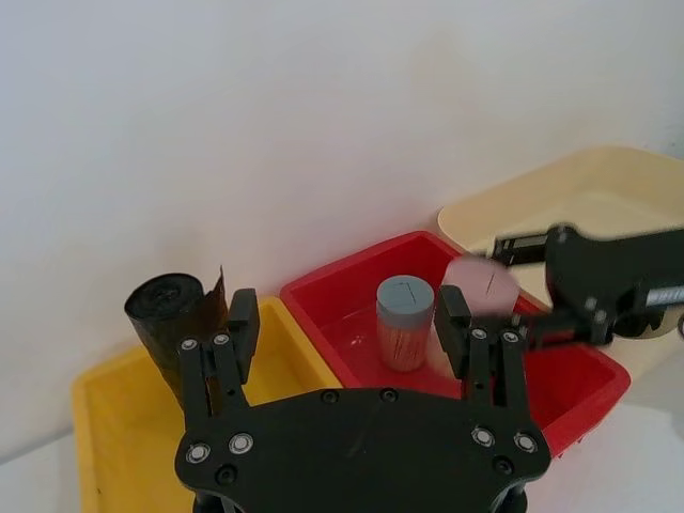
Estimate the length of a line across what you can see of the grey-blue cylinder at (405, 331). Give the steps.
Actual size ≈ 9.2 cm
Opposite edges: (405, 275), (405, 371)
Size in the image = 371 − 275 = 96 px
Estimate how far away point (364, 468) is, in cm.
9.6
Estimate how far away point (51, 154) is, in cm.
27.0
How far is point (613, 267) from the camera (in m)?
0.244
